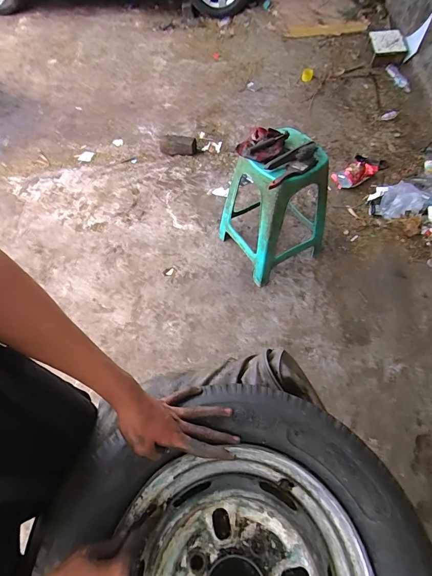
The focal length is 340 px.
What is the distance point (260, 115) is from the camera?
201.9 cm

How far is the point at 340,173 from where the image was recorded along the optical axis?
1643 millimetres

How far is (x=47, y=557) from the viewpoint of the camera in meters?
0.428

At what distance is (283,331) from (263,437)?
0.807 m

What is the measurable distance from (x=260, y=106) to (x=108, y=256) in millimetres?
1328

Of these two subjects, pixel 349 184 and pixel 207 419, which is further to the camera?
pixel 349 184

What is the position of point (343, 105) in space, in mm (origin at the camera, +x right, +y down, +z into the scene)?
(741, -1058, 1971)

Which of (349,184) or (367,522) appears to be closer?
(367,522)

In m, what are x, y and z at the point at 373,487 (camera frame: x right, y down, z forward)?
(0.203, 0.257, 0.438)

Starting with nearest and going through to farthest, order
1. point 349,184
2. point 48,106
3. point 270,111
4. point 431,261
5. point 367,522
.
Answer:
1. point 367,522
2. point 431,261
3. point 349,184
4. point 270,111
5. point 48,106

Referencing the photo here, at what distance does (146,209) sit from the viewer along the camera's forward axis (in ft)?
5.315

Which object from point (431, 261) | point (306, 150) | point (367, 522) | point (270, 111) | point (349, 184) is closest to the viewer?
point (367, 522)

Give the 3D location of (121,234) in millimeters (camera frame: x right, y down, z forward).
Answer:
(-432, -243, 1546)

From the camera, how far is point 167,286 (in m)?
1.382

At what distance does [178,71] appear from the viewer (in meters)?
2.414

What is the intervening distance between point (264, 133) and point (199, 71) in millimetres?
1575

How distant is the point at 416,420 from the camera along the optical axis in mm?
1127

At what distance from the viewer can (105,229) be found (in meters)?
1.564

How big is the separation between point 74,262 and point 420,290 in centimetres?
143.3

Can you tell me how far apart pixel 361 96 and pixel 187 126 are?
41.03 inches

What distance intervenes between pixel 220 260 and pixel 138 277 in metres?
0.351

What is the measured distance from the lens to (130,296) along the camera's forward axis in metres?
1.368
